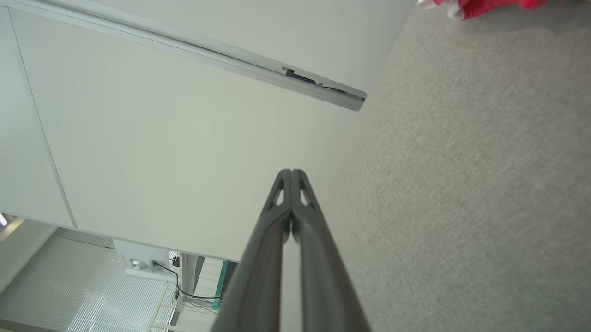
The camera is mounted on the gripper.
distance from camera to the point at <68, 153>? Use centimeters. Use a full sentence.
The camera's distance to the point at <68, 153> comes out to 80.2 cm.
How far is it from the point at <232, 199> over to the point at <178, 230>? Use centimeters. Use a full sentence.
The 3D distance between the point at <232, 199> and the point at <178, 230> comes to 34.6 cm.
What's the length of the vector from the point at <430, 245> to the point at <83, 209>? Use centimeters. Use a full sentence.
The 3D distance between the point at <430, 245> and the point at <83, 209> comes to 131.7 cm.
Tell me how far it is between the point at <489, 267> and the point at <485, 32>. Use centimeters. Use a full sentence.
A straight line from the point at <489, 267> to the point at <485, 32> would be 17.8 cm long.
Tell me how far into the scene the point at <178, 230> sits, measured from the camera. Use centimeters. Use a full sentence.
Seen from the camera, the point at <178, 230> lies at a depth of 105.0 cm.
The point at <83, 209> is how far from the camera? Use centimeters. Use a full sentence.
From where the picture was taken, the point at <83, 209> is about 97.1 cm away.
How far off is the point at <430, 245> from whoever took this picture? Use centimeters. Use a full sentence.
From the viewpoint of this photo, the point at <430, 245> is 17.5 cm away.
